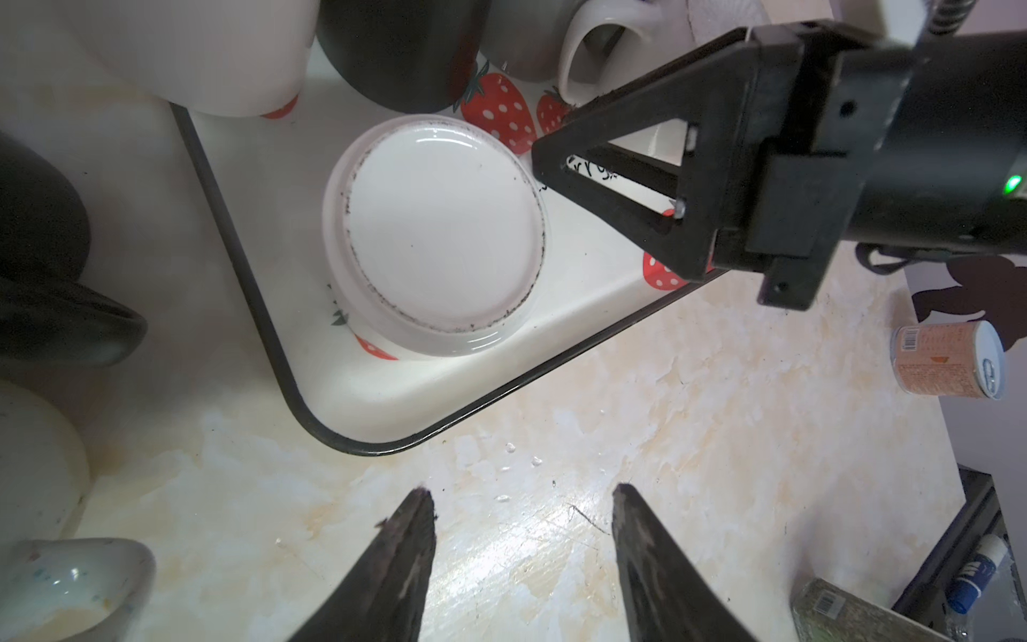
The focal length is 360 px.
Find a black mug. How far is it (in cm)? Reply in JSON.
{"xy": [401, 47], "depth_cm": 16.7}
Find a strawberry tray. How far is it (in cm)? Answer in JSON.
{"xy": [369, 402], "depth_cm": 17.9}
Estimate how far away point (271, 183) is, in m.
0.17
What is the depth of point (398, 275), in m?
0.12
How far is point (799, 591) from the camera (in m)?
0.30
